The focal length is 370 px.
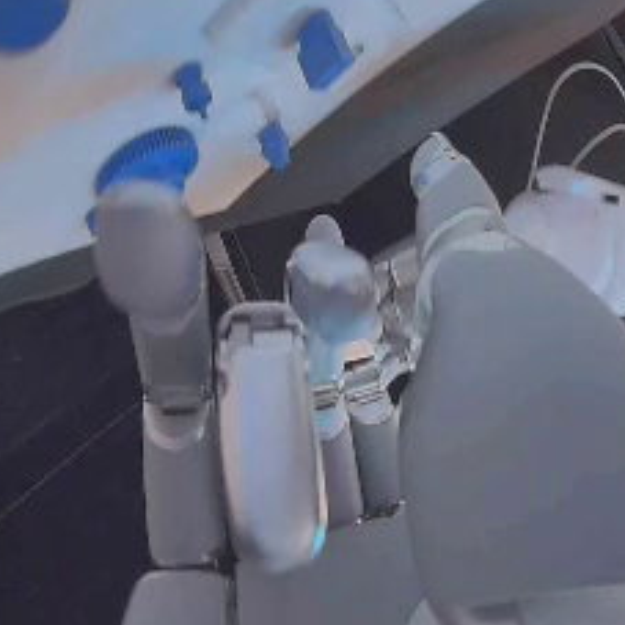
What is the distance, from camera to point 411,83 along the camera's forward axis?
332mm

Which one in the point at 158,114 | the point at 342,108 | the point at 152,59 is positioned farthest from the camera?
the point at 342,108

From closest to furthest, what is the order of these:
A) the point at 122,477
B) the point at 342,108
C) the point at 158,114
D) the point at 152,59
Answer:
the point at 152,59
the point at 158,114
the point at 342,108
the point at 122,477

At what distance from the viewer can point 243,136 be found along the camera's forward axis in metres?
0.258

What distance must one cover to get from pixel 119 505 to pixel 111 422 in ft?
0.426

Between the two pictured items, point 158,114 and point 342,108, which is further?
point 342,108

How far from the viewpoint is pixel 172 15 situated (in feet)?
0.400

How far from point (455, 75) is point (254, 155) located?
0.811 feet

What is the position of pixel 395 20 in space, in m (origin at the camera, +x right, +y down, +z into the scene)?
(0.042, -0.143, 0.195)

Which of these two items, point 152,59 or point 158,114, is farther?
point 158,114

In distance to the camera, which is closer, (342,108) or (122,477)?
(342,108)

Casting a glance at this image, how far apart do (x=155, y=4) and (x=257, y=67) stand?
78 millimetres

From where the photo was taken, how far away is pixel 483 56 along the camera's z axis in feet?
1.126

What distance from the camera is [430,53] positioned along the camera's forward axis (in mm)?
277

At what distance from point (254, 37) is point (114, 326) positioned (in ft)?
2.358

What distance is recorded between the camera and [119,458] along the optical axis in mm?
712

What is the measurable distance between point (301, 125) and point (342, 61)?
145 mm

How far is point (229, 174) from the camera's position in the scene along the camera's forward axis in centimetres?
31.1

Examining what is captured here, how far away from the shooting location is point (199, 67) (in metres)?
0.159

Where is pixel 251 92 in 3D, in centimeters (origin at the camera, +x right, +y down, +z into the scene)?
(-4.0, -10.2, 20.8)

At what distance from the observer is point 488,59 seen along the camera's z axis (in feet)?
1.176

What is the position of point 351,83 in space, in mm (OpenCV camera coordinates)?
(23, -138, 261)
